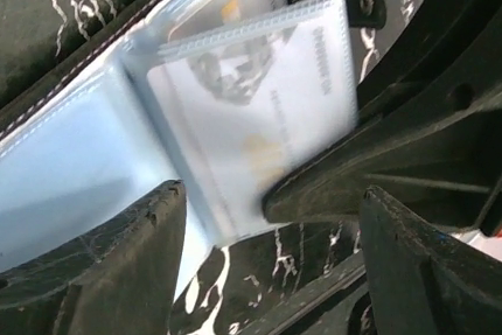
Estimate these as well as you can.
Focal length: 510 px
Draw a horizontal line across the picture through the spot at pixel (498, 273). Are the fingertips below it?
no
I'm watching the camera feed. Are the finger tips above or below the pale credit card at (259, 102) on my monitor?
below
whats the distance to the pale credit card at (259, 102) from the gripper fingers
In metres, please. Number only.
0.029
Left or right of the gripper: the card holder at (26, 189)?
left
